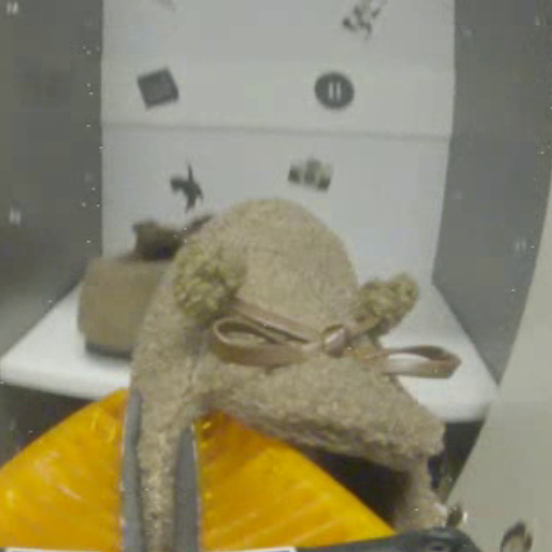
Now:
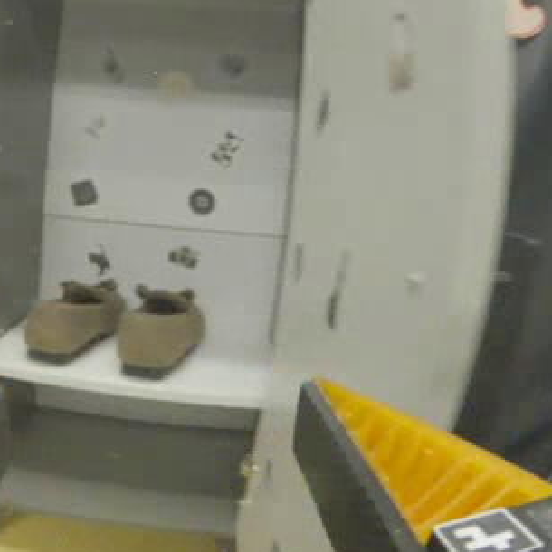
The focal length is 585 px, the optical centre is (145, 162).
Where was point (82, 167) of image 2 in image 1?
[153, 51]
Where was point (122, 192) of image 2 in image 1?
[215, 84]
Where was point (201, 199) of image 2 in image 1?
[333, 88]
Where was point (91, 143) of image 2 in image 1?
[164, 17]
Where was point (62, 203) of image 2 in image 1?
[127, 106]
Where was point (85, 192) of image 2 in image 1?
[161, 87]
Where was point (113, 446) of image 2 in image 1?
hidden
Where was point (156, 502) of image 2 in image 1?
hidden
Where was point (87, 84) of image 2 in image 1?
out of view
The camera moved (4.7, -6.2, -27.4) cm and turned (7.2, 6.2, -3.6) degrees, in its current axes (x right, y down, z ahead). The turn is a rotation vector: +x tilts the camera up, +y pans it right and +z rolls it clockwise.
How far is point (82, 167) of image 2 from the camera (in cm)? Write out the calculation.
Match in image 1: (153, 51)
Lens distortion: too large to triangulate
Depth by eye: about 86.8 cm
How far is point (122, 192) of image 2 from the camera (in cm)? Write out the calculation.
Match in image 1: (215, 84)
Lens distortion: too large to triangulate
Depth by eye: about 85.9 cm
